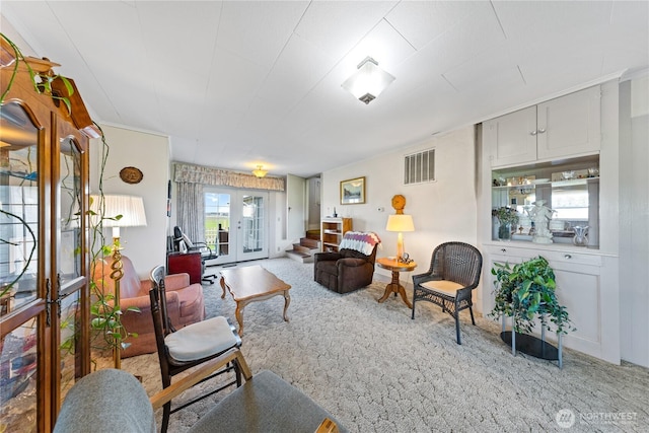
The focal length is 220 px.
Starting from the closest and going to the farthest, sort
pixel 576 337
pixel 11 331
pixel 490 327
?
pixel 11 331
pixel 576 337
pixel 490 327

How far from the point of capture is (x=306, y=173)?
6098 millimetres

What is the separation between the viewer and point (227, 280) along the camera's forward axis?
9.16ft

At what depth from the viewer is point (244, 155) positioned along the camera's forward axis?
168 inches

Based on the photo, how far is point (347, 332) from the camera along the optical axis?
235 cm

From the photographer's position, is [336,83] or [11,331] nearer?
[11,331]

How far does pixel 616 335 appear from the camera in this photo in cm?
182

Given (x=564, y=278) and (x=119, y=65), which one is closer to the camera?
(x=119, y=65)

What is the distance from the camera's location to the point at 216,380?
1.70 meters

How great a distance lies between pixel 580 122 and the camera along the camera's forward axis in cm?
199

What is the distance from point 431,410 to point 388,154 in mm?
3619

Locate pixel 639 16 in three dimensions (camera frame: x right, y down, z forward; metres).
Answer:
(1.88, -1.19, 1.29)

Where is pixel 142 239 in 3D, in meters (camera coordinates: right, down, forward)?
(-2.46, 0.32, 2.92)

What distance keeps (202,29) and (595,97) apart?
3.22 metres

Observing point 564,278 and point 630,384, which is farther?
point 564,278

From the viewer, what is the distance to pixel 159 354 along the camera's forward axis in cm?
127

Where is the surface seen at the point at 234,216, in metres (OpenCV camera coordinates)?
(-2.36, 0.00, 5.67)

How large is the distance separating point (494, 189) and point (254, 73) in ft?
9.52

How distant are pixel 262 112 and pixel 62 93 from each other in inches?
68.5

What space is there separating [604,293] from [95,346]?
445cm

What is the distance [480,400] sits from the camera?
1.50m

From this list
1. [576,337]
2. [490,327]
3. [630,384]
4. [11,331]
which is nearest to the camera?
[11,331]

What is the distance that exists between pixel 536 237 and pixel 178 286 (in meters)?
4.04
